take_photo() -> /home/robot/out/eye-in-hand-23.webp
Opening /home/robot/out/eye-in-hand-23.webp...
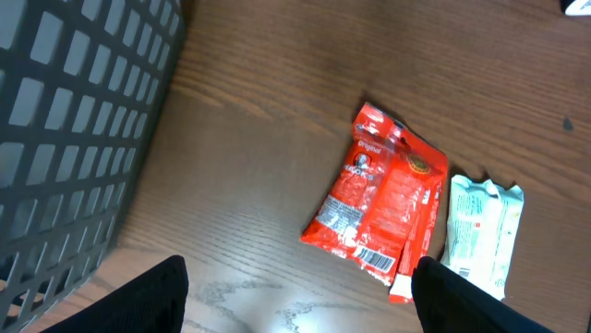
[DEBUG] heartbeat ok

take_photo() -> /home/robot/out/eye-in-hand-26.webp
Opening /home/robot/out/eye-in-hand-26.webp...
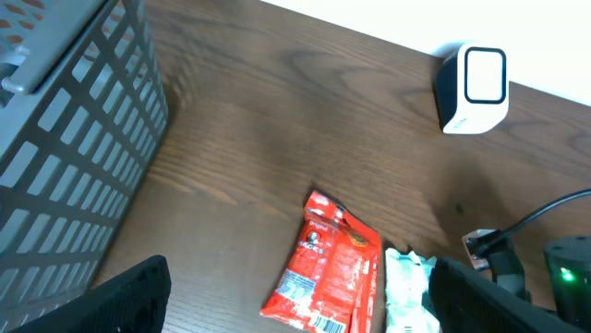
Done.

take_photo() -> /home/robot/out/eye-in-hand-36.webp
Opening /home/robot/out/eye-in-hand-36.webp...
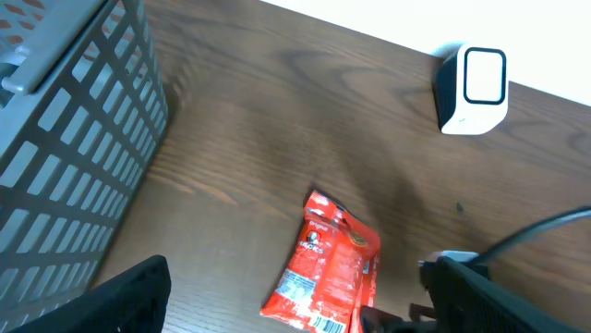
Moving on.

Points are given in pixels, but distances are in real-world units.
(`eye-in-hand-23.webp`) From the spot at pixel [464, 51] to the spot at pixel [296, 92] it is 19.7 centimeters.
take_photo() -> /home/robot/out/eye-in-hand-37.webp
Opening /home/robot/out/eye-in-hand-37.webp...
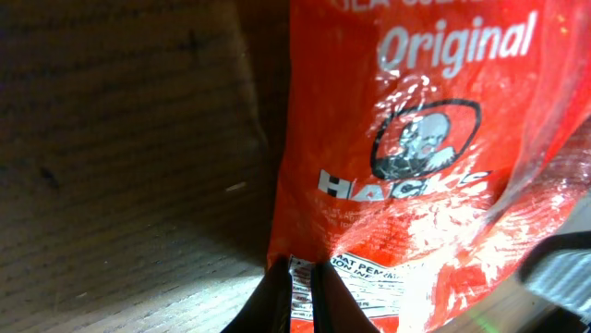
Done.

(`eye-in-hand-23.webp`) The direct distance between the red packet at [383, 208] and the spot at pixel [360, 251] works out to 5.1 centimeters.
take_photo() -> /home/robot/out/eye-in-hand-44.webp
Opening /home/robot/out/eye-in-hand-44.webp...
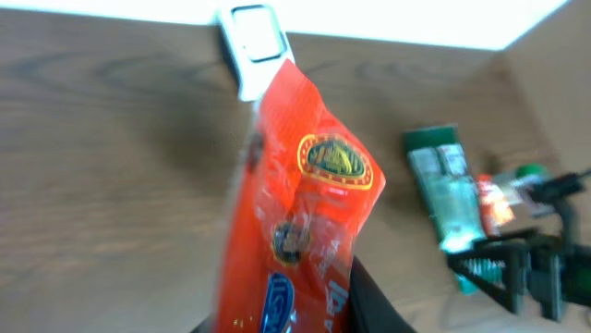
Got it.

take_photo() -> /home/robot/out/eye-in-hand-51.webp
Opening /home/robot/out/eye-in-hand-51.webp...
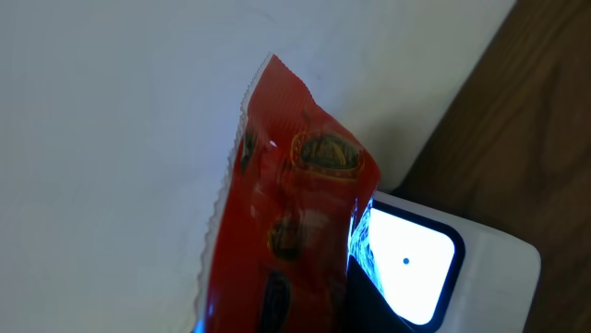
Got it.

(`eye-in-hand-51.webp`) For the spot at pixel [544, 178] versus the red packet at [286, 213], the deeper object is the spot at pixel [544, 178].
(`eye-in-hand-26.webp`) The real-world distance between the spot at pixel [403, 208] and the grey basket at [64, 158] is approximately 40.7 centimeters.
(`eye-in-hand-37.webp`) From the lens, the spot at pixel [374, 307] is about 11.5 centimeters away.
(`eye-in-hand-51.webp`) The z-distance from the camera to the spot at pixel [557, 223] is 20.8 centimeters.
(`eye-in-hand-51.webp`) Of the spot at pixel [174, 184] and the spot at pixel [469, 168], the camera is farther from the spot at pixel [469, 168].
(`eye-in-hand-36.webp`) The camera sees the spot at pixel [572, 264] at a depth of 46.5 centimeters.
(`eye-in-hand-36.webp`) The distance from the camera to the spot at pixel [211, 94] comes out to 45.5 centimeters.
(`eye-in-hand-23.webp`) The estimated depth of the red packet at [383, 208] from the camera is 30.9 centimeters.
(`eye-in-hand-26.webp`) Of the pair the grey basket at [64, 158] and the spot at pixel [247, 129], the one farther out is the spot at pixel [247, 129].
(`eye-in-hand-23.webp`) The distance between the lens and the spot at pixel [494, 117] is 33.9 centimeters.
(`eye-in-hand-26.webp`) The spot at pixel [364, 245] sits 38.8 centimeters from the camera.
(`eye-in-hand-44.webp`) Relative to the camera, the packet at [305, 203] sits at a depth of 8.3 centimeters.
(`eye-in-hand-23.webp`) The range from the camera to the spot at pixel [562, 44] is 33.7 centimeters.
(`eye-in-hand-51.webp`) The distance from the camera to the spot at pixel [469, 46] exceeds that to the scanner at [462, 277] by 9.8 centimeters.
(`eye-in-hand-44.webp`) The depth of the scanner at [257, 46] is 44.1 centimeters.
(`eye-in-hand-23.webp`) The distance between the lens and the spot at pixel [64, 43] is 16.9 centimeters.
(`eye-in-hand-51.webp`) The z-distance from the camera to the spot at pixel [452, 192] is 27.2 centimeters.
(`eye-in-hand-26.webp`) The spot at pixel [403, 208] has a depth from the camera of 44.9 centimeters.
